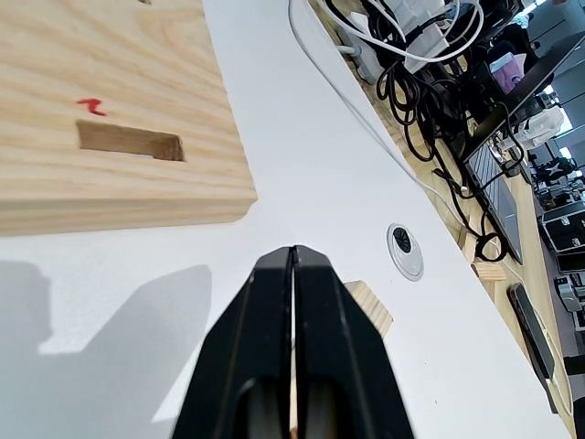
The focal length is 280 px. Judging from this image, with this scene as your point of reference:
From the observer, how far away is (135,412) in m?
0.100

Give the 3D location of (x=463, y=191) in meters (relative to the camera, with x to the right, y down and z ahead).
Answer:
(0.299, -0.078, 0.483)

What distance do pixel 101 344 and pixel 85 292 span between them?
0.065ft

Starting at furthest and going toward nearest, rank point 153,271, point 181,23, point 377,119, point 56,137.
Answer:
point 377,119, point 181,23, point 153,271, point 56,137

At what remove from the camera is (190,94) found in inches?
5.26

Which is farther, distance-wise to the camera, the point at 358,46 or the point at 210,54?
the point at 358,46

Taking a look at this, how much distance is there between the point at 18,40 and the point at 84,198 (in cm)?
6.1

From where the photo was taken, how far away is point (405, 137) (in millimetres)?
404

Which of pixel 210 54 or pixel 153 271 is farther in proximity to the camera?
pixel 210 54

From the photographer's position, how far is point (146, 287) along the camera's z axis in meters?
0.116

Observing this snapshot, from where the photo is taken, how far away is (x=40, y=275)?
96 mm

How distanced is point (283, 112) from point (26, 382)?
211 mm

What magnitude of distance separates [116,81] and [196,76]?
4.0 cm

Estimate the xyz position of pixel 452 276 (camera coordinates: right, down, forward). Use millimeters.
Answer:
(181, 46, 314)

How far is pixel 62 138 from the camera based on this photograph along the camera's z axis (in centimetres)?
9.3

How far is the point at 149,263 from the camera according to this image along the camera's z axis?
0.394 ft

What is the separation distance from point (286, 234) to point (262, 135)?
7.3 cm

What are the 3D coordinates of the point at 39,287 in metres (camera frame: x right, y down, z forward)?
(-0.087, 0.018, 0.095)

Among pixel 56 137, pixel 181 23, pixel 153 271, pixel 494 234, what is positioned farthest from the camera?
pixel 494 234

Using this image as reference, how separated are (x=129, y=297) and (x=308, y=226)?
116mm

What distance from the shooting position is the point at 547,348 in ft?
1.491

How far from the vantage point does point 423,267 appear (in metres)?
0.276

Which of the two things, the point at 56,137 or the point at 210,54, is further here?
the point at 210,54
